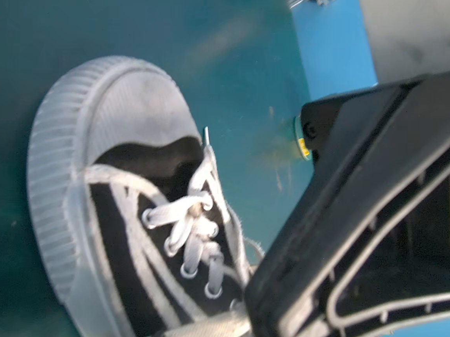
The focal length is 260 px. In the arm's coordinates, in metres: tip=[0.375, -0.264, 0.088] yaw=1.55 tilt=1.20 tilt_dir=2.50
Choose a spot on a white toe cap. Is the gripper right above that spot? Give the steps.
White toe cap: at (113, 113)
Spot straight below the gripper: (207, 334)
Offset right in the image: about -0.041 m
Offset up in the image: about 0.080 m
Image right, in the arm's axes = (cos(yaw), sin(yaw)) = (cos(1.55), sin(1.55)) = (0.021, 1.000)
Image up, in the arm's axes = (-sin(yaw), cos(yaw)) = (-1.000, 0.021)
Move = offset right * image right + offset up * image up = -0.041 * (0.021, 1.000) + 0.080 * (-1.000, 0.021) = (-0.081, -0.039) m
Goal = tip + move = (0.375, -0.264) + (-0.081, -0.039) = (0.294, -0.303) m
Distance to move = sqrt((-0.081)^2 + (-0.039)^2) = 0.090 m
Lined up (within 0.02 m)? 0.090 >= 0.02, so no
